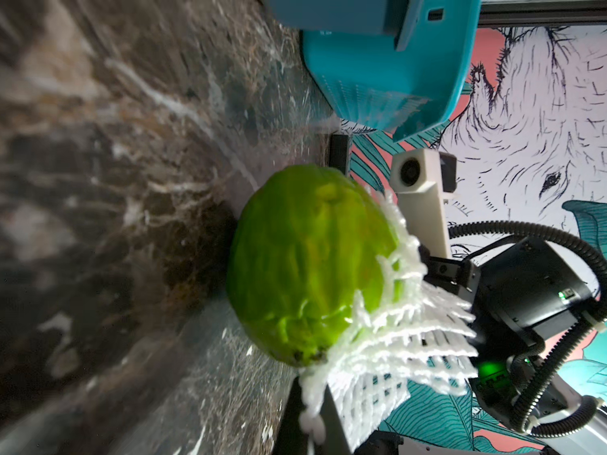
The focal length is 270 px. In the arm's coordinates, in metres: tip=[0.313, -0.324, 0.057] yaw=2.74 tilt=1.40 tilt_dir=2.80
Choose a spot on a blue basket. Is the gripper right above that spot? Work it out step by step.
Blue basket: pixel (389, 81)
Where the gripper would land: (198, 371)
Error right in the image: about 0.151 m
Error up in the image: about 0.100 m
Image right, in the arm's axes = (cos(yaw), sin(yaw)) = (cos(2.74), sin(2.74)) = (-0.920, 0.391)
Image up, in the arm's axes = (-sin(yaw), cos(yaw)) = (-0.391, -0.920)
Move = error right * image right + error up * image up = 0.151 * (-0.920, 0.391) + 0.100 * (-0.391, -0.920) = (-0.178, -0.033) m
Target = tip + move = (0.313, -0.324) + (-0.178, -0.033) = (0.135, -0.357) m
Length of the move = sqrt((-0.178)^2 + (-0.033)^2) = 0.181 m
Lined up (within 0.02 m)? 0.181 >= 0.02, so no
